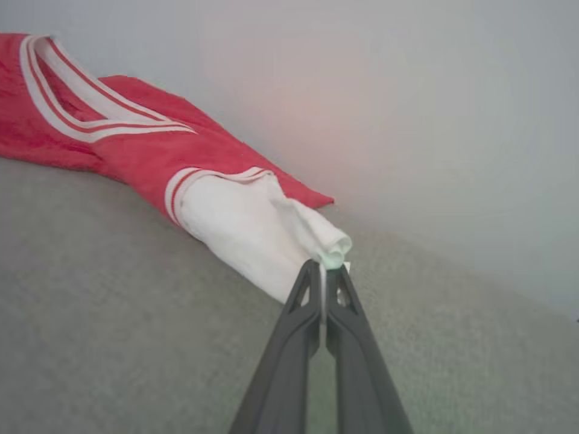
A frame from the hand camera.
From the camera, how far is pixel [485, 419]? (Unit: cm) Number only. 15.6
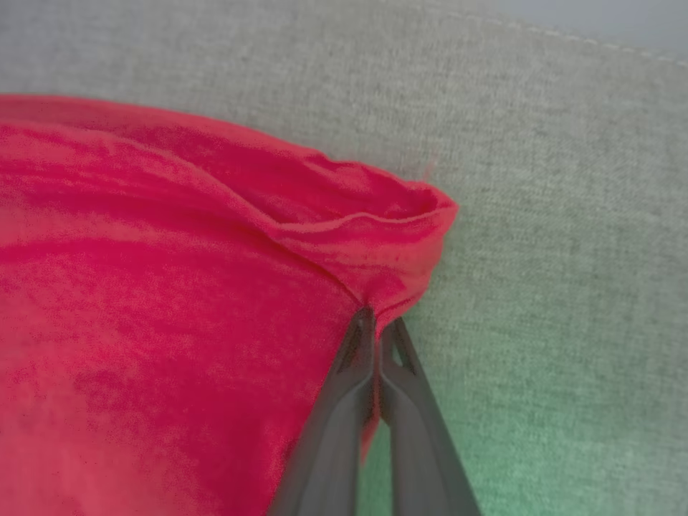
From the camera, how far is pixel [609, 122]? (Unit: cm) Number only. 11.2
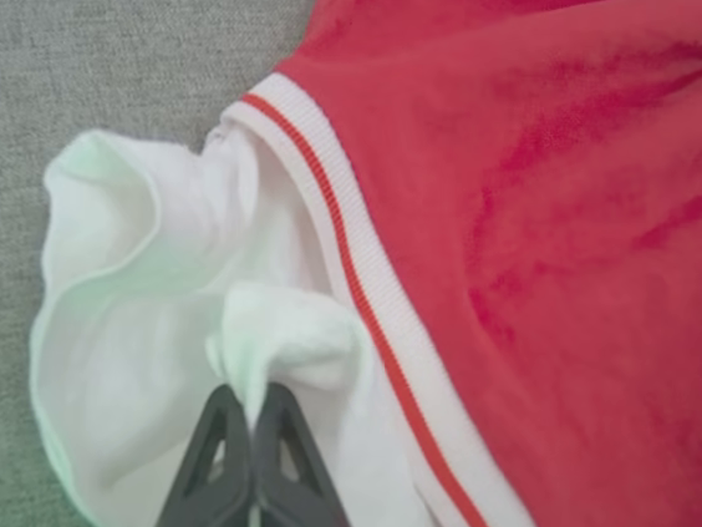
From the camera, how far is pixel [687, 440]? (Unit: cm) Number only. 14.1
